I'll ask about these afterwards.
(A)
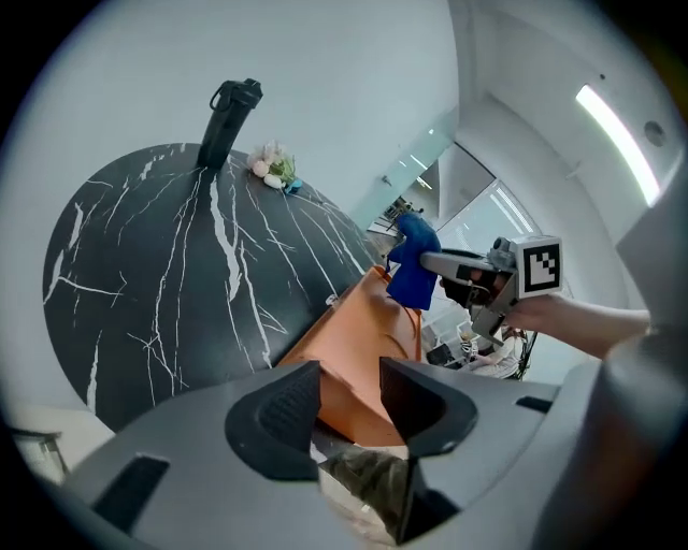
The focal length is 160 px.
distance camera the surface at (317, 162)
Around 1.203 meters.
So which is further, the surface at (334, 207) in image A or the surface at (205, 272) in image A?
The surface at (334, 207) in image A.
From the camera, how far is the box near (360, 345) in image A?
Around 0.160 meters.
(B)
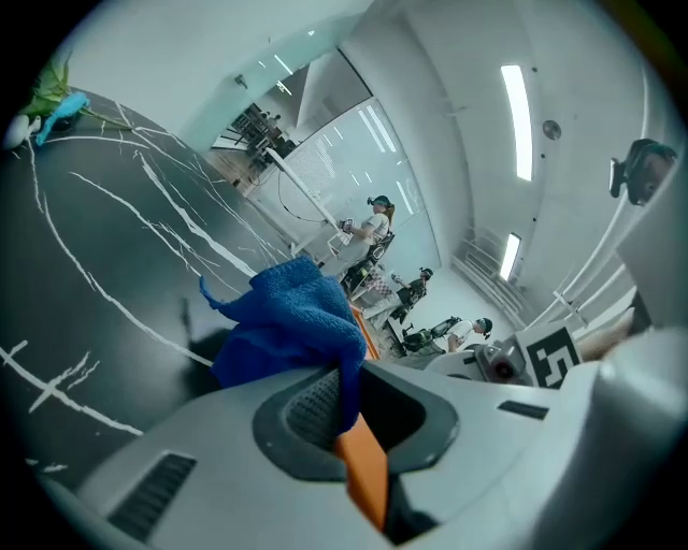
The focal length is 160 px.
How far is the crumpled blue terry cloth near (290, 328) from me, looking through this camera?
Around 0.093 meters.
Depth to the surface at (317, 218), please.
Around 2.341 meters.
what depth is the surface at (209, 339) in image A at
Around 0.124 meters.
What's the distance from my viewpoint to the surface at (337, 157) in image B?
Around 2.060 meters.
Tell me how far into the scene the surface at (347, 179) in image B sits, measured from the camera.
Around 2.295 meters.
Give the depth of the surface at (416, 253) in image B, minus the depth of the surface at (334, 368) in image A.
3.386 meters.
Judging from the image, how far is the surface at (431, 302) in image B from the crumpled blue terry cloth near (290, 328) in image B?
Around 4.333 meters.
